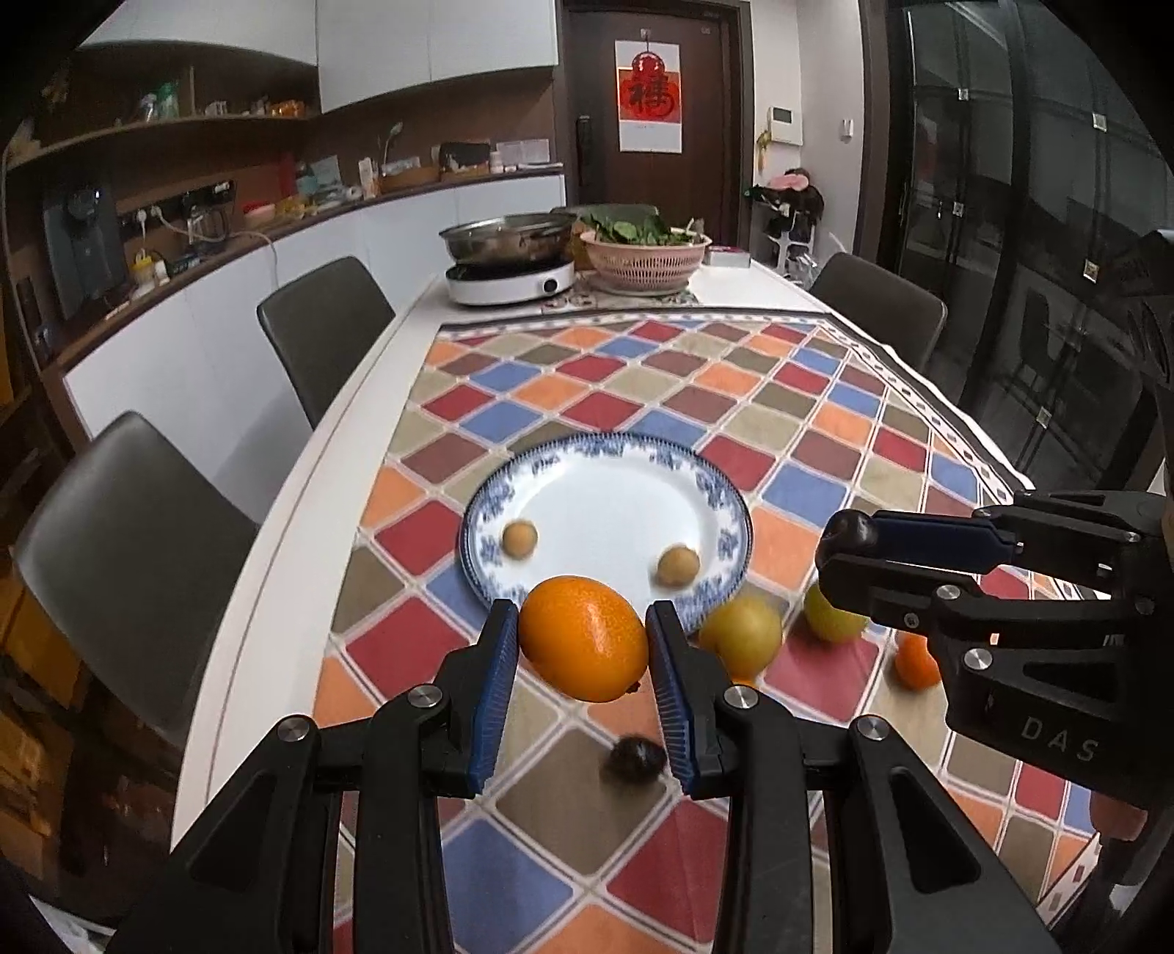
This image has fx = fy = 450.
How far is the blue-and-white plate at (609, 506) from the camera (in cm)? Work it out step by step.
Physical span ~ 22.1 cm
Edges: (465, 511), (752, 537)
Span in the image = sqrt((752 - 465)**2 + (537 - 511)**2) = 288 px
Depth = focal length * physical span / span in the image = 450 * 22.1 / 288 = 34.5 cm
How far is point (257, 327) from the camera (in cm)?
90.7
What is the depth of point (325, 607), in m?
0.30
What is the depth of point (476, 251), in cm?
70.3
